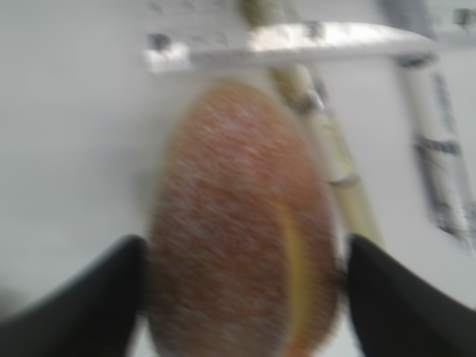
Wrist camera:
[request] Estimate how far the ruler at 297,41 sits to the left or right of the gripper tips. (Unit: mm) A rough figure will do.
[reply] right 17 mm
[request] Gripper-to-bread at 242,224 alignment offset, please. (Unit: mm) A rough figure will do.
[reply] left 1 mm, up 26 mm
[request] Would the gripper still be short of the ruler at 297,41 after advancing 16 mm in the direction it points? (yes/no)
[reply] yes
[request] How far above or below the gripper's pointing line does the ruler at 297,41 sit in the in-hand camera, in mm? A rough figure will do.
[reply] up 68 mm
